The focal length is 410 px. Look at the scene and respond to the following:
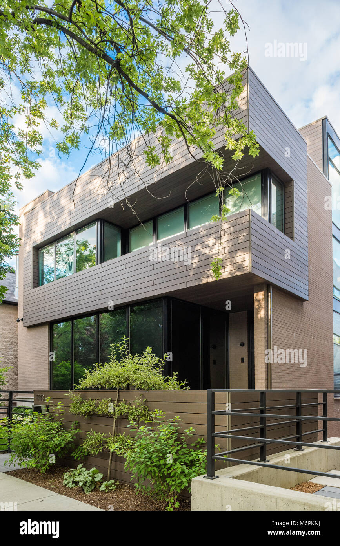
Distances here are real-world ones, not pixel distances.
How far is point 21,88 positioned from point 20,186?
218 inches

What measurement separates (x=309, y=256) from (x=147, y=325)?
4452 mm

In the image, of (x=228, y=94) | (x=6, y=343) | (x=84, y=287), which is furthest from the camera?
(x=6, y=343)

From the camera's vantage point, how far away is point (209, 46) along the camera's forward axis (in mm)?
5312

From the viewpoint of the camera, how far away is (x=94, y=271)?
1163cm

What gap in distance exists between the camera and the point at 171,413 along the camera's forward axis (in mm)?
5586

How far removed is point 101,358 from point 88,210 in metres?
4.32

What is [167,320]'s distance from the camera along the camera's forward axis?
957cm

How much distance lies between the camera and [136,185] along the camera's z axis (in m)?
10.2

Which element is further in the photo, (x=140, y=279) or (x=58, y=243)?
(x=58, y=243)

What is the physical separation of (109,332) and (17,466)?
4326mm

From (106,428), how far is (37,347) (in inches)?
342

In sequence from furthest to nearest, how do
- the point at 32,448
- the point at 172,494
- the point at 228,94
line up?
1. the point at 228,94
2. the point at 32,448
3. the point at 172,494

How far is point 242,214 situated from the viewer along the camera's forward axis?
7.84m

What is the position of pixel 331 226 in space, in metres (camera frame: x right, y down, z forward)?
(4.90, -1.40, 12.32)

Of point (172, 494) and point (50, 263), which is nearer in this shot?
point (172, 494)

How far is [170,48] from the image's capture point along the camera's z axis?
17.8ft

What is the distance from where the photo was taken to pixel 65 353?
1296 centimetres

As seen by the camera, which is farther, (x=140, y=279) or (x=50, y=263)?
(x=50, y=263)

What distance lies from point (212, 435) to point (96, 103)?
15.2ft

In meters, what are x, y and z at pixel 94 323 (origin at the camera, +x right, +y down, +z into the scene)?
(-2.22, 1.49, 11.92)

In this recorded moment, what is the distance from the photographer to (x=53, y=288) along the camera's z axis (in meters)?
13.4

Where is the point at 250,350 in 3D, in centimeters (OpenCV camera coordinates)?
(211, 204, 1072)
